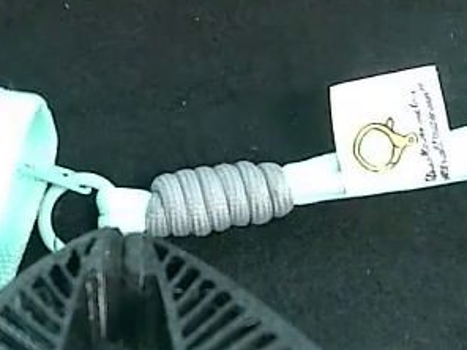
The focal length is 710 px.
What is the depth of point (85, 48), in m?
0.210
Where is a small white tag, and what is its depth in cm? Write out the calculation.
Pixel: (390, 120)
Opposite edges: (380, 76), (402, 189)
Size in pixels = √((402 − 380)² + (189 − 76)²) = 115 px
Physical size ≈ 2.7 cm
Depth = focal length × physical size / size in pixels = 710 × 2.7 / 115 = 16.7 cm
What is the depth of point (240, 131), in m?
0.195
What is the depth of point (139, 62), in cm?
20.7
